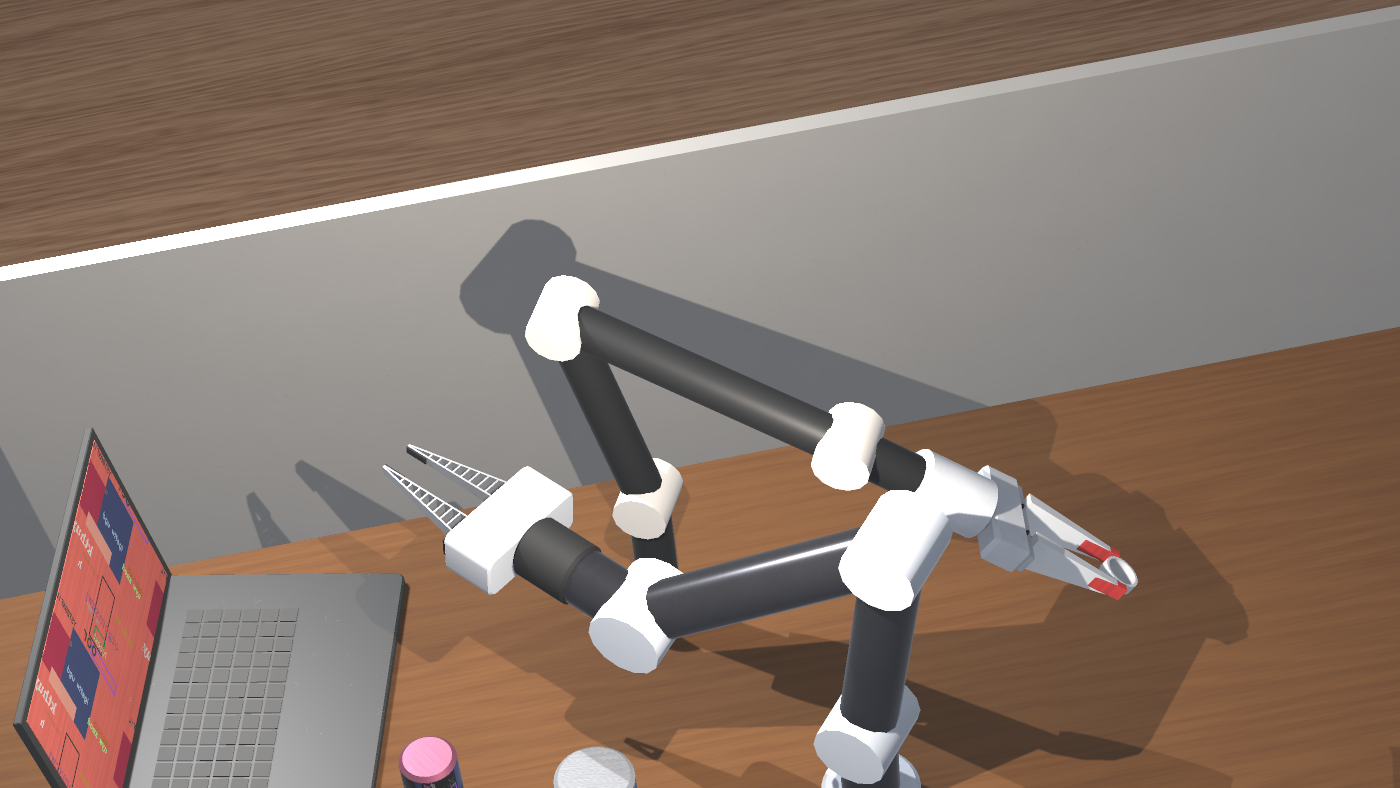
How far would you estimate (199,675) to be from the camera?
3289 millimetres

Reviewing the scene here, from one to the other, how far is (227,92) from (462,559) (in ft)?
6.547

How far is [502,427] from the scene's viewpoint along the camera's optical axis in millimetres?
3554

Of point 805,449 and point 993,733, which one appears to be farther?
point 993,733

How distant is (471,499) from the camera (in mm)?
3623

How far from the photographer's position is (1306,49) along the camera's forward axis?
3394 mm

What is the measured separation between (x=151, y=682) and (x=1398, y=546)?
48.10 inches

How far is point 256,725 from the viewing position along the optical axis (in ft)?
10.631

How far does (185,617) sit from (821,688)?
63.6 cm

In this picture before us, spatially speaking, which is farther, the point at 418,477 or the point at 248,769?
the point at 418,477

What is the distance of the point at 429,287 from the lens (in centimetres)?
339.2

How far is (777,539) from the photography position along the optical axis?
11.060 ft

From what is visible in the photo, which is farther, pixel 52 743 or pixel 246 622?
pixel 246 622

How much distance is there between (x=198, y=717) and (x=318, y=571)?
21.5 centimetres

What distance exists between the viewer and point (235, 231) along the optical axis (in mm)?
3301

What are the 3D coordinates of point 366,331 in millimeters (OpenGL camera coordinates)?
(-337, 63, -3419)

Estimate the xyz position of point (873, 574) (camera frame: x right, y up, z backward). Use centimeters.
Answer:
(14.4, -15.0, -281.8)
